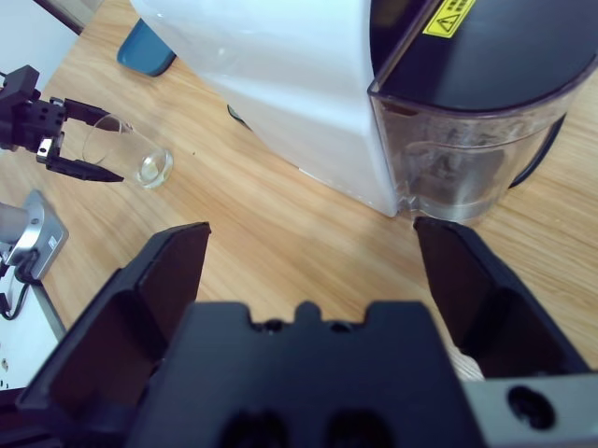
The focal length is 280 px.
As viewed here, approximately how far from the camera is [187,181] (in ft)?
1.303

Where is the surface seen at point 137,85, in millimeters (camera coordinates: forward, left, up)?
(506, 311, 279)

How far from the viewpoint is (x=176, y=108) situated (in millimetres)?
450

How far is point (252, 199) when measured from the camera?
0.344 meters

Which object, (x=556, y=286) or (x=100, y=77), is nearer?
(x=556, y=286)

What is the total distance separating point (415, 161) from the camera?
153mm

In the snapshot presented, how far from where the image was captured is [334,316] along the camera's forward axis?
27.1cm

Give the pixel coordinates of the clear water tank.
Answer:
(467, 159)

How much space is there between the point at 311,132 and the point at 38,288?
56.6 cm

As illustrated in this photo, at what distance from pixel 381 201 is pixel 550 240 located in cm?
13.7

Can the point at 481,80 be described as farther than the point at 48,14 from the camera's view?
No

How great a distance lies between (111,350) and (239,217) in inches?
11.28

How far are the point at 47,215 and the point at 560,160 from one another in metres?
0.713

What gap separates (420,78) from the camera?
0.362ft

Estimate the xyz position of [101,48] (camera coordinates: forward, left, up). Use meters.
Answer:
(0.598, 0.454, 0.418)

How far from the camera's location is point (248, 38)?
5.41 inches

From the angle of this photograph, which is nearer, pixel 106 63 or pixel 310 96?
pixel 310 96

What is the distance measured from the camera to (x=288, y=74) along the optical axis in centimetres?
14.5
